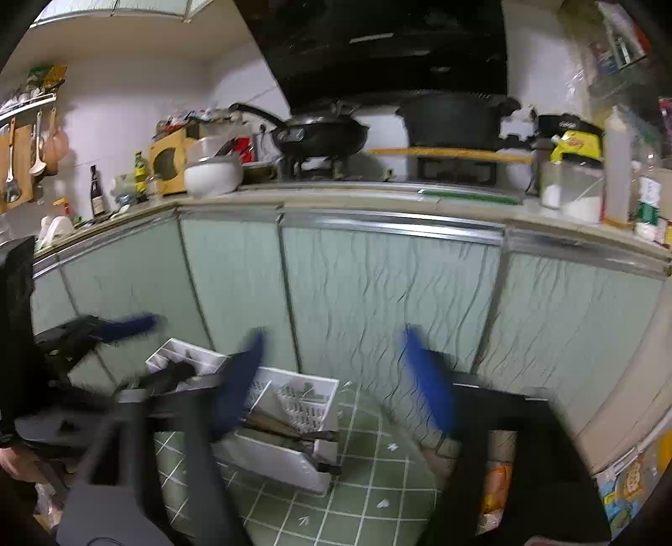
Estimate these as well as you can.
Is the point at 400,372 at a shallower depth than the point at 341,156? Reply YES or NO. YES
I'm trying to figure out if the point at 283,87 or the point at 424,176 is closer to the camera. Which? The point at 424,176
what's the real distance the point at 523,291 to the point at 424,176 Approx. 0.446 meters
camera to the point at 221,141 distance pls Approx. 0.649 meters
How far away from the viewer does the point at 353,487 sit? Approx. 0.264 meters
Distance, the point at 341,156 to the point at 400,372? Approx. 0.635 meters
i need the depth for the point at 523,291 Approx. 0.343 meters
